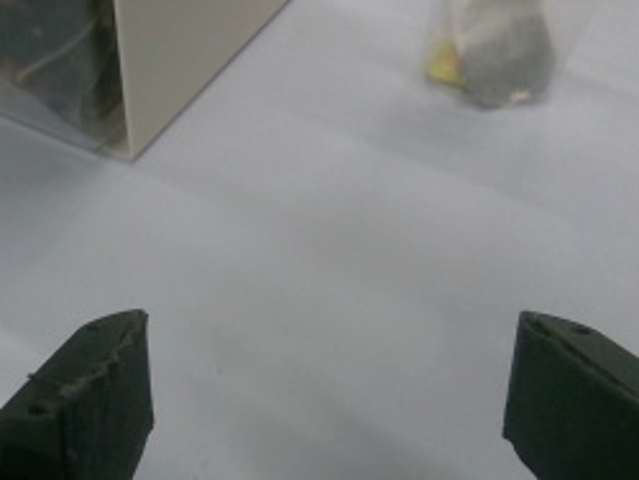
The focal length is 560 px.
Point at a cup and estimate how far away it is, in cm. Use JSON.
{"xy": [492, 44], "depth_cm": 17.7}
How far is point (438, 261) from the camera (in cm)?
16.2
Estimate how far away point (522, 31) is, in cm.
17.1
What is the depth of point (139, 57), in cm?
16.3
